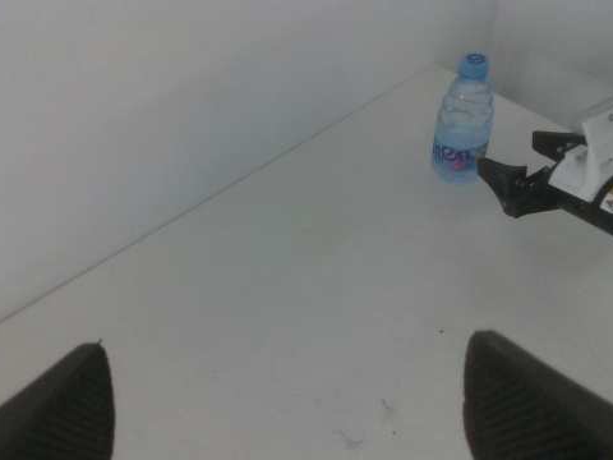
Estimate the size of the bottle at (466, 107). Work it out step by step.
True size ≈ 15.7 cm
Edge pixels: (454, 180), (475, 54)
Size in the image = sqrt((475 - 454)^2 + (180 - 54)^2) = 128 px
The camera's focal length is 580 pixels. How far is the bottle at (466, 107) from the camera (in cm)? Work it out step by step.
Distance from the camera = focal length * true size / size in the image = 580 * 15.7 / 128 = 71.1 cm
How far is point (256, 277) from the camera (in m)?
0.69
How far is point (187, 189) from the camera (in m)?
0.75
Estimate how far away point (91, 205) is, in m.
0.67
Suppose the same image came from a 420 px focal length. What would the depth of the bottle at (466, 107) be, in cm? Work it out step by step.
Distance from the camera = focal length * true size / size in the image = 420 * 15.7 / 128 = 51.5 cm
